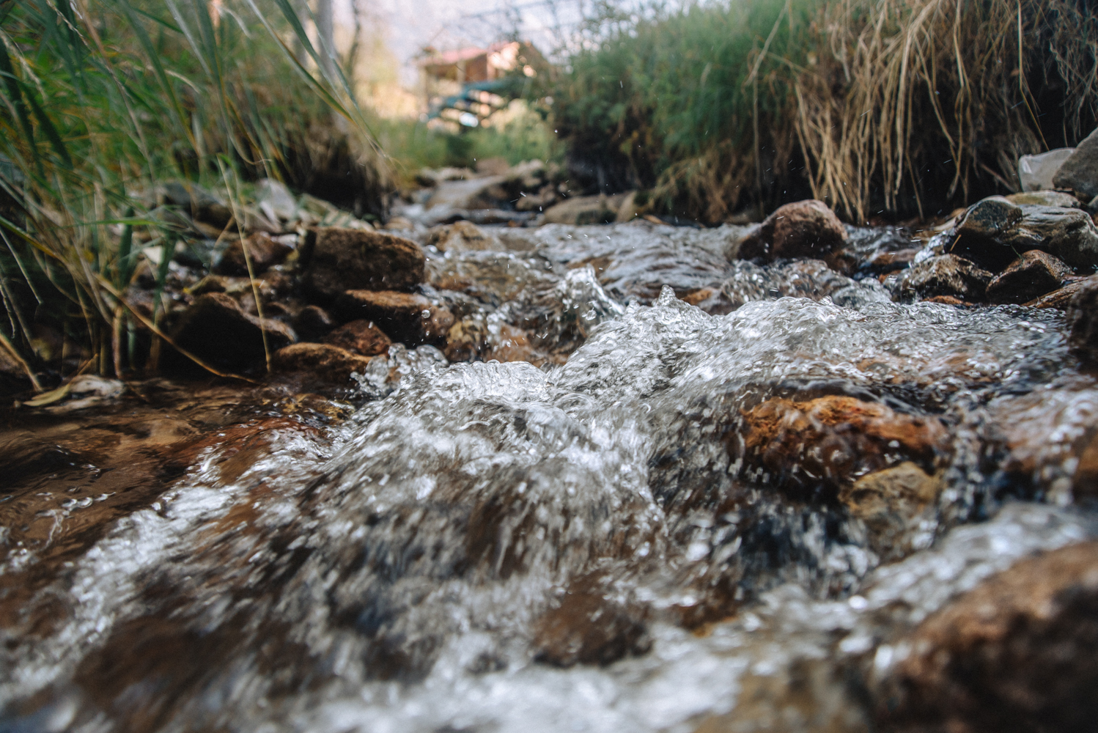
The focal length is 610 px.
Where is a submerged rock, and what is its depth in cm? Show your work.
Position in the image: (227, 333)
Edge pixels: (176, 324), (292, 342)
Span in the image = sqrt((292 - 176)^2 + (342 - 324)^2) = 117 px
Actual span ≈ 14.6 cm
Depth = focal length * actual span / span in the image = 610 * 14.6 / 117 = 76.1 cm
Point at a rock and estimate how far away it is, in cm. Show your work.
Position in the image: (829, 440)
Edge pixels: (726, 445), (945, 438)
Span in the image = sqrt((945 - 726)^2 + (445 - 438)^2) = 219 px
Actual span ≈ 15.3 cm
Depth = focal length * actual span / span in the image = 610 * 15.3 / 219 = 42.6 cm
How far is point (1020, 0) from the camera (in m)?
0.986
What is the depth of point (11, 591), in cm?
39.0
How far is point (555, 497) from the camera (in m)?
0.451
